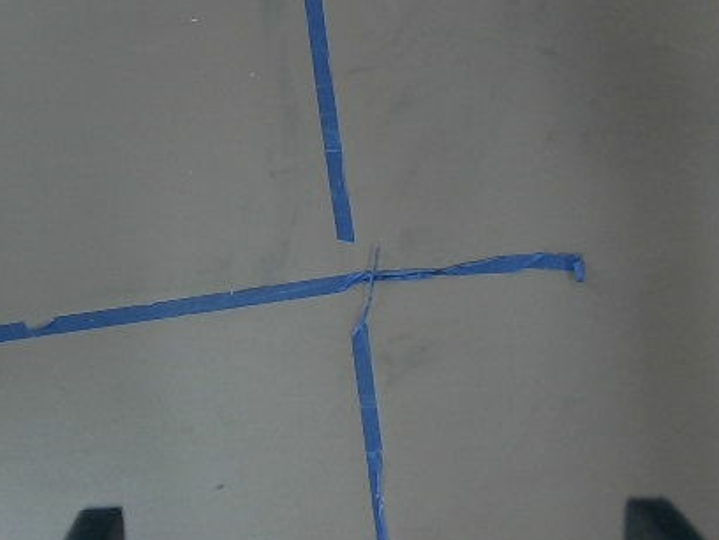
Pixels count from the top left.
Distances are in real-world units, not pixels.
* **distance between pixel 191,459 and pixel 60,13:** 10.5 inches.
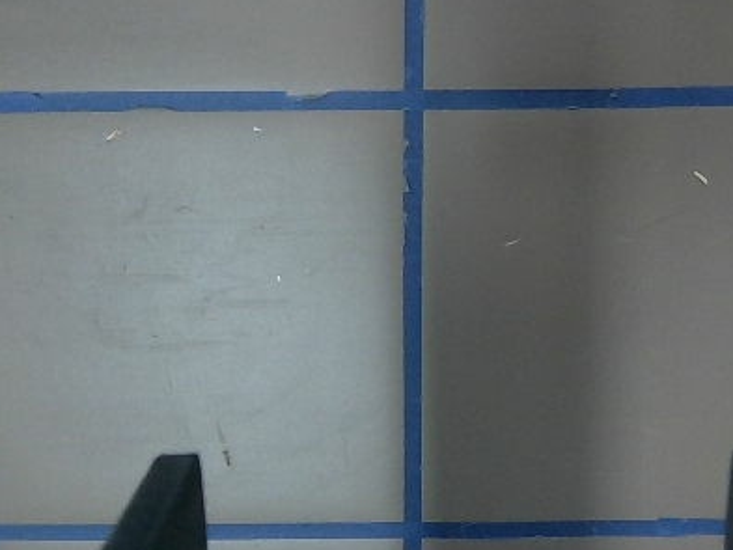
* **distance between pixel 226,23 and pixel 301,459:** 9.1 inches.
